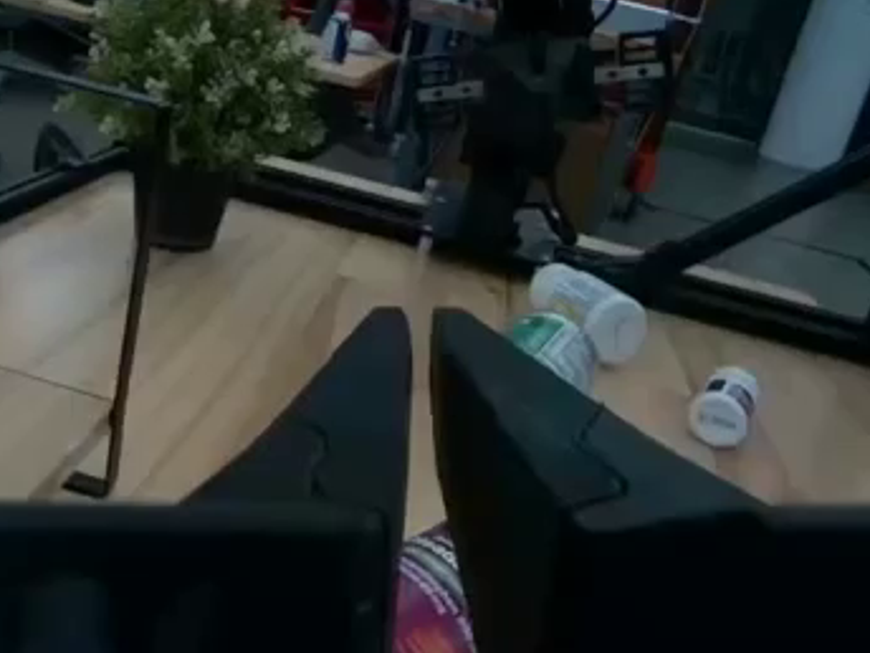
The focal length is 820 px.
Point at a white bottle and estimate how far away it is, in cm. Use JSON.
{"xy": [567, 292], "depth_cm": 63.0}
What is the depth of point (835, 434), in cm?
58.3
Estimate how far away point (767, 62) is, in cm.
502.9
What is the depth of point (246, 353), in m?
0.510
